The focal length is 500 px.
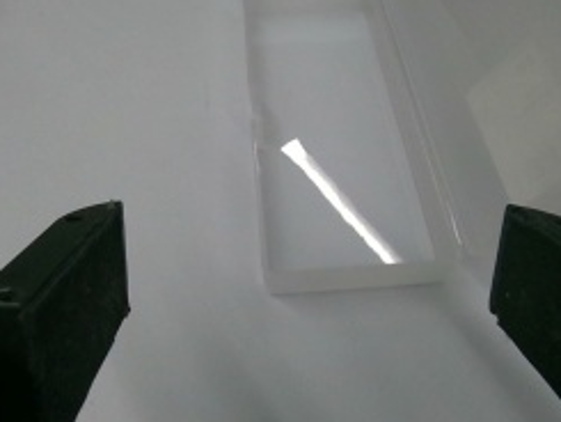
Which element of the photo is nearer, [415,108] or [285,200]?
[285,200]

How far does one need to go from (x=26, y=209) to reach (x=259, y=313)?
111mm

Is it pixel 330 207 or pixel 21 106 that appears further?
pixel 21 106

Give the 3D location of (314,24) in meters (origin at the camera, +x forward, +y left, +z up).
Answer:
(0.275, -0.019, 0.104)

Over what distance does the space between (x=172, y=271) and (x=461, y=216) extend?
119 mm

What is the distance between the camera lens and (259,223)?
0.202 m

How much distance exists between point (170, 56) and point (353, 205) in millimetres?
130

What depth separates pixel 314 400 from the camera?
0.555ft

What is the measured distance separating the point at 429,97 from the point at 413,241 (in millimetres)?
78

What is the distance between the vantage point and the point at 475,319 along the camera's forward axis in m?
0.185

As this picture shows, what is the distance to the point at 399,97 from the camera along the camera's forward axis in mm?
244

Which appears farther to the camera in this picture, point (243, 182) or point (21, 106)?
point (21, 106)

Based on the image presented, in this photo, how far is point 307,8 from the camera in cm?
28.2

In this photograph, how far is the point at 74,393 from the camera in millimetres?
74

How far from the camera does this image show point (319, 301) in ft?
0.618

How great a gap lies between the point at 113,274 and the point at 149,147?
150 mm

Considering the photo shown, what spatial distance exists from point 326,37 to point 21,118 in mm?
163

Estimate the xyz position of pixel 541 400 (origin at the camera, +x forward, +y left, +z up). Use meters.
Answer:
(0.170, -0.086, -0.063)

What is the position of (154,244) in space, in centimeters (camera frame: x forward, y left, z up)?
(20.1, 5.1, -1.3)

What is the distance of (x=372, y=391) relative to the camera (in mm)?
171

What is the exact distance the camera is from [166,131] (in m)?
0.233

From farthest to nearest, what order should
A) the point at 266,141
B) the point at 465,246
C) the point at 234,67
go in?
the point at 234,67, the point at 266,141, the point at 465,246

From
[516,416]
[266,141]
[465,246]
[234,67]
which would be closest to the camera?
[516,416]
